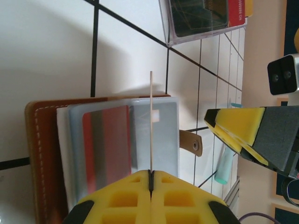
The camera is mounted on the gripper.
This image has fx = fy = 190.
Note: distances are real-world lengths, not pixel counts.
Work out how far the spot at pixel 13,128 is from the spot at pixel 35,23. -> Estimated: 5.5 cm.
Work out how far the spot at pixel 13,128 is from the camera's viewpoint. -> I'd say 9.0 cm.
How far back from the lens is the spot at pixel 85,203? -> Roughly 6.2 cm from the viewpoint.
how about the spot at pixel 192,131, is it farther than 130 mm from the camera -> yep
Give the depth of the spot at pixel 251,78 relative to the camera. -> Looks like 62.9 cm.
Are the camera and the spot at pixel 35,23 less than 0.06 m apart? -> nope
